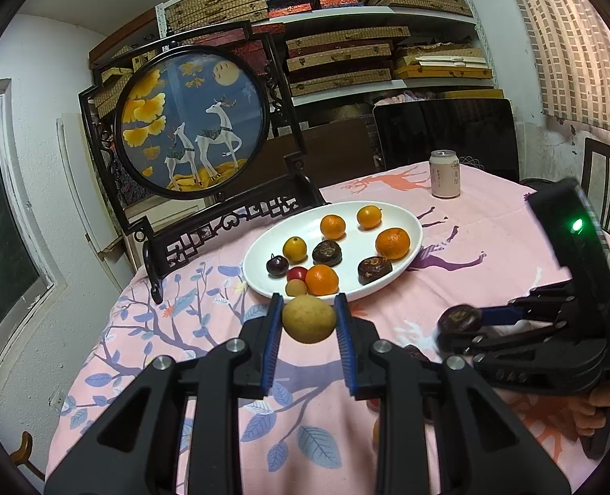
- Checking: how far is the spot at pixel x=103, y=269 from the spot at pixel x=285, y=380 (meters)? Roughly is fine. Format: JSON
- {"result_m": 1.36}
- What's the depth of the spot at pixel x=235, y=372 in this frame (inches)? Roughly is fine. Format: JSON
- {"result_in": 3}
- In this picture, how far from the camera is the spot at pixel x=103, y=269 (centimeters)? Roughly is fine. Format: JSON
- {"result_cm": 101}
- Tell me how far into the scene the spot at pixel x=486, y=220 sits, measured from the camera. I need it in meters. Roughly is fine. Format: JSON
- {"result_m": 0.32}
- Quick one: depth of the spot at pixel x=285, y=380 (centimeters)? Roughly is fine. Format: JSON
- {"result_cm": 20}
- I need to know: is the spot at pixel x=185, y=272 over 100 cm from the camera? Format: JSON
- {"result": false}
